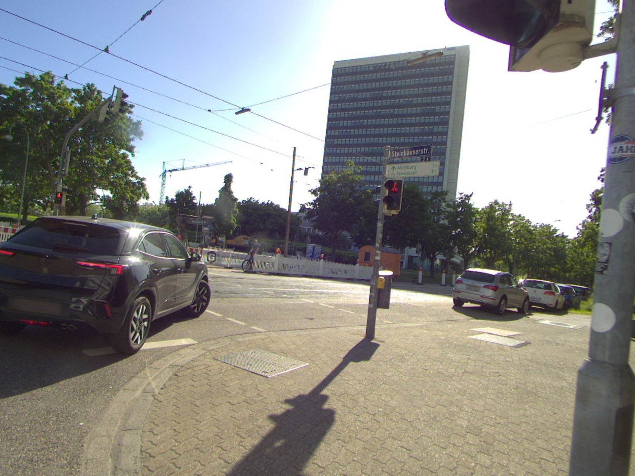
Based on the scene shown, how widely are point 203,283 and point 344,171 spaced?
1207 inches

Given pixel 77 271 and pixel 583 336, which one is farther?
pixel 583 336

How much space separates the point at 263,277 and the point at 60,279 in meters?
16.3

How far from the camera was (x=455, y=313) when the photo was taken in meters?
14.1

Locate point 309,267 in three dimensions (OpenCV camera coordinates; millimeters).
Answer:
(-545, 1876, 25608)

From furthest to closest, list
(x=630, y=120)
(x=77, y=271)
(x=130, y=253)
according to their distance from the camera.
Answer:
(x=130, y=253) > (x=77, y=271) > (x=630, y=120)

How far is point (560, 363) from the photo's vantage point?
7.15 m

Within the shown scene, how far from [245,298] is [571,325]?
11474 mm

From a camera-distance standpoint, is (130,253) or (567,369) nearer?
(130,253)

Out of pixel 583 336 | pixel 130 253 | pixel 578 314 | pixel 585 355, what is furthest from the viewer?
pixel 578 314

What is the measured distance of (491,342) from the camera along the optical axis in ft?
27.7

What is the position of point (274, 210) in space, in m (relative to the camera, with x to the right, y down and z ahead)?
(-6.95, -4.35, 63.16)

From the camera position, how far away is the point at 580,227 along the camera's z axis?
31046mm

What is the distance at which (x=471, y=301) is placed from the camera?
15386 millimetres

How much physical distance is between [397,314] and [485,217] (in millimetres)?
49571

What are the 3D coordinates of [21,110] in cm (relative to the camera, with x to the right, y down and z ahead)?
(-2185, -901, 2844)

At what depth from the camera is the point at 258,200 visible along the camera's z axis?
66.1 meters

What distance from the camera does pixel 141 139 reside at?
39613 millimetres

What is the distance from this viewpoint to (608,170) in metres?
1.21

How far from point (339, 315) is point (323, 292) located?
16.7ft

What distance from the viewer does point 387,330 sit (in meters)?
8.79

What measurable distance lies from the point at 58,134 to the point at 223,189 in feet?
40.6

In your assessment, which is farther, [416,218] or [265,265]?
[416,218]
